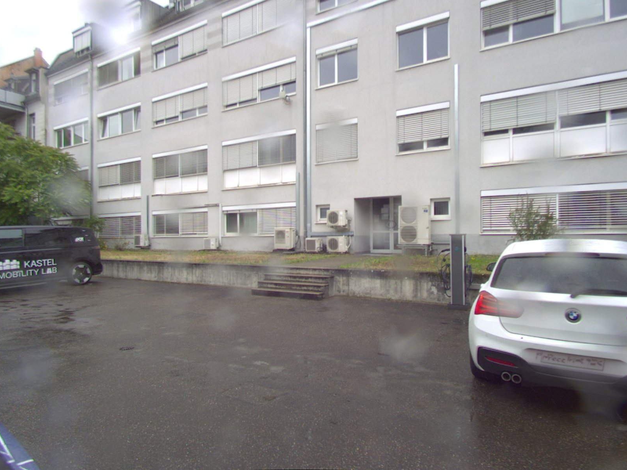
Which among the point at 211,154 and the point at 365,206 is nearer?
the point at 365,206

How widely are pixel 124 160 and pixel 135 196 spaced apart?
2.23m

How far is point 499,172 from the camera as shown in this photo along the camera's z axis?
12794 mm

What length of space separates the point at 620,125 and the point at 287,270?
33.8ft

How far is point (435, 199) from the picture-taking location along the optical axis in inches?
549

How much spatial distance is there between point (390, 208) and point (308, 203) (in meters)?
3.42

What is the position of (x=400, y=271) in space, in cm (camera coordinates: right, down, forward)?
(195, 79, 881)

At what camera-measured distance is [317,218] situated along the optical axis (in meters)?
16.3

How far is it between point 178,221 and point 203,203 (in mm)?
2094

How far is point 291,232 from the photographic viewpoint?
16.3m

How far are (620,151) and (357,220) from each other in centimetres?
833

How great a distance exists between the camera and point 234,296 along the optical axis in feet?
32.4

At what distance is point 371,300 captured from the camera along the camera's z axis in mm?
8997

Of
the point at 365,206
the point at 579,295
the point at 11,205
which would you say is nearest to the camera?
the point at 579,295

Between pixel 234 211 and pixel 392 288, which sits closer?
pixel 392 288

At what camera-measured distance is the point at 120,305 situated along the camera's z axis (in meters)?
8.80

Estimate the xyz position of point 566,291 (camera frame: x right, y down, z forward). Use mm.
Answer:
(2054, 446, 3237)

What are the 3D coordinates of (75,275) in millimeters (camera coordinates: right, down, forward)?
(-7572, 1239, 12237)

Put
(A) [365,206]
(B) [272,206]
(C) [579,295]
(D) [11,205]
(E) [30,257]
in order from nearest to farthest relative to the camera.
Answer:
(C) [579,295] → (E) [30,257] → (A) [365,206] → (B) [272,206] → (D) [11,205]

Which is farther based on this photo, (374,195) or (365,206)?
(365,206)

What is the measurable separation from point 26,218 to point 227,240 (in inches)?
531

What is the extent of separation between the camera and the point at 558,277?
11.3 ft

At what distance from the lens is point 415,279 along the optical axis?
28.4ft
